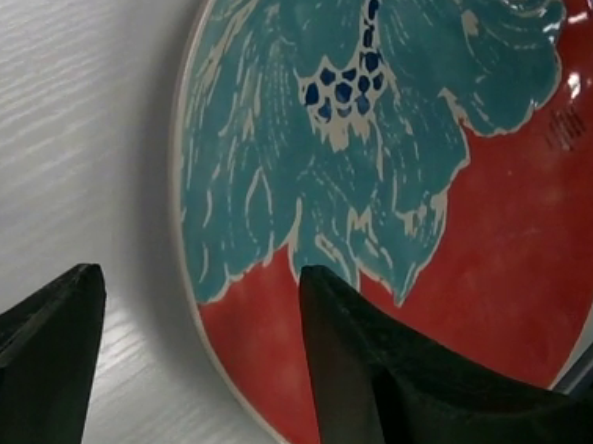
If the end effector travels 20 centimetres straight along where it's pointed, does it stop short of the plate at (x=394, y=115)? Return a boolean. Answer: False
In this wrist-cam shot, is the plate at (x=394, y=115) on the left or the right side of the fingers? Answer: Right.
